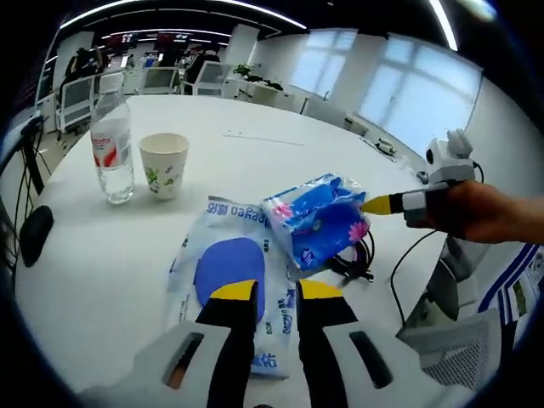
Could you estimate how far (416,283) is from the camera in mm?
255

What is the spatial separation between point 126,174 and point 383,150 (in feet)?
5.747

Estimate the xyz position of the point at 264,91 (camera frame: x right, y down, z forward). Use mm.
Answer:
(-240, -2165, 3012)

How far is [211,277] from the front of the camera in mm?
159

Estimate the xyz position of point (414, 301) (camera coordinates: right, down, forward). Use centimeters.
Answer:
(25.1, 18.0, 21.9)

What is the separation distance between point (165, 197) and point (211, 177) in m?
0.099

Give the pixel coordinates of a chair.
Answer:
[459,340]

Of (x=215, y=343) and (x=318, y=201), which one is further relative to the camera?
(x=318, y=201)

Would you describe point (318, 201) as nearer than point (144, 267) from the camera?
No

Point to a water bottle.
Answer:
(111, 144)

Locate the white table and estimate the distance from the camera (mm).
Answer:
[255, 161], 394 mm

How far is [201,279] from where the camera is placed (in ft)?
0.503

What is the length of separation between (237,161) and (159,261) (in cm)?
26.7

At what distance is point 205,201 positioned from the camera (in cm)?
25.3

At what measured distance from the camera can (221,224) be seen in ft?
0.716

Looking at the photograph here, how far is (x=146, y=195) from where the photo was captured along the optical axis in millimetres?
216

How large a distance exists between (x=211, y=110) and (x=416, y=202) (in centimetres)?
74.0

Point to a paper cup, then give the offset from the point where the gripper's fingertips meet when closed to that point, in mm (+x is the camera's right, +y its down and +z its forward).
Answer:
(163, 164), offset (-135, -97, 59)

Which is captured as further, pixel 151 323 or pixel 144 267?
pixel 144 267

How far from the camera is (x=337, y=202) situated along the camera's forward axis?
0.223 meters

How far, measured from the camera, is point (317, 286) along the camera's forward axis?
0.091 m

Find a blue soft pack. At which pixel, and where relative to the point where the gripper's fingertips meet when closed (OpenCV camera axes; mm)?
[320, 219], offset (55, -30, 90)

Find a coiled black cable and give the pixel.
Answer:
(357, 260)
